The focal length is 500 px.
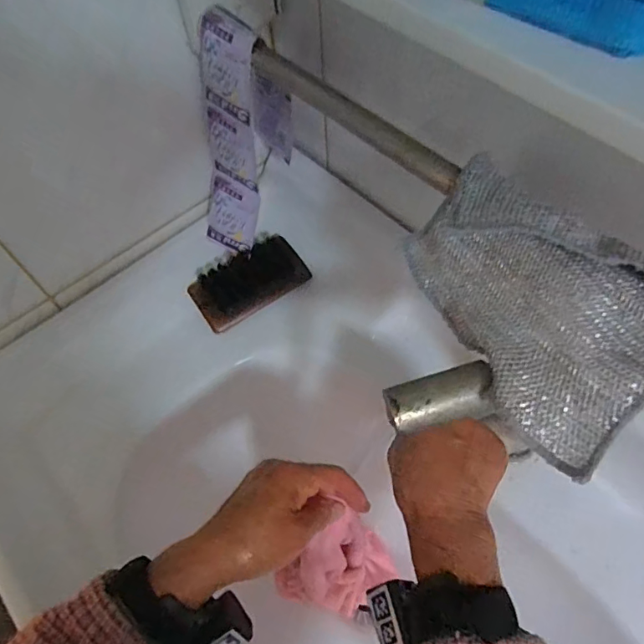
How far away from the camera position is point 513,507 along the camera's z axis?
469 millimetres

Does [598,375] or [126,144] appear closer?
[598,375]

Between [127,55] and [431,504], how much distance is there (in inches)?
16.68

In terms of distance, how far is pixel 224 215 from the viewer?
0.555 metres

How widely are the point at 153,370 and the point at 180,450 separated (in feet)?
0.285

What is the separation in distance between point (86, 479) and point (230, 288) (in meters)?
0.234

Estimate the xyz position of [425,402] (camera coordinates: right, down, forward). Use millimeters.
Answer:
(58, 45, 278)

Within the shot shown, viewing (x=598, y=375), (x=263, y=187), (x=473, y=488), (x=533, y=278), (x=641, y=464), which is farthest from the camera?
(x=263, y=187)

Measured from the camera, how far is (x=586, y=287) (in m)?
0.261

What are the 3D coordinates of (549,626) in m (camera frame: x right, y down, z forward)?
(0.217, 0.290, 0.469)

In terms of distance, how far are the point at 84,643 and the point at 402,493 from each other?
0.675 ft

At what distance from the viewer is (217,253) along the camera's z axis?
58.6cm

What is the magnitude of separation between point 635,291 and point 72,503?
472mm

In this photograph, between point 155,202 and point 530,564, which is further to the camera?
point 155,202

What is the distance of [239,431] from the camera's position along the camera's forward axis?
55.9 cm

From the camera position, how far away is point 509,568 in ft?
1.629

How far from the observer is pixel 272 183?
1.981 feet

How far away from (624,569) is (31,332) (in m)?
0.593

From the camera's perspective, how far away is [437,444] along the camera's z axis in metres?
0.344

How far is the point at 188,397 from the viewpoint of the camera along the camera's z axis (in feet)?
1.724

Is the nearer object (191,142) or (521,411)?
(521,411)

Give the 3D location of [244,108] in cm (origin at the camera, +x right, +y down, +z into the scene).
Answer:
(-6.6, -18.3, 43.7)

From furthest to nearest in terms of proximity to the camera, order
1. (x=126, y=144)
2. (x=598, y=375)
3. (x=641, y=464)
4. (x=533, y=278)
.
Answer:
(x=126, y=144), (x=641, y=464), (x=533, y=278), (x=598, y=375)
